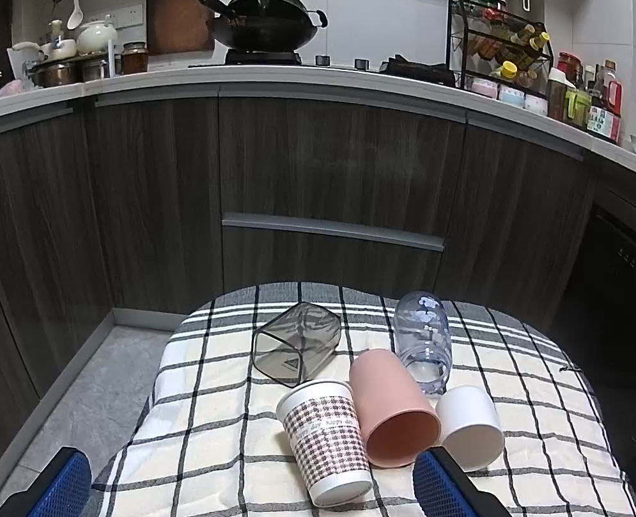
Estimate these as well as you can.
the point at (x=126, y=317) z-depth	1.171 metres
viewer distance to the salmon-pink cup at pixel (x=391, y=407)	0.311 metres
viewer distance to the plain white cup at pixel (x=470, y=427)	0.307 metres
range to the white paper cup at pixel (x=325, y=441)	0.284 metres
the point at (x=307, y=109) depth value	0.897 metres
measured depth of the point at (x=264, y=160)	0.957 metres
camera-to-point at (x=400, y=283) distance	1.077 metres
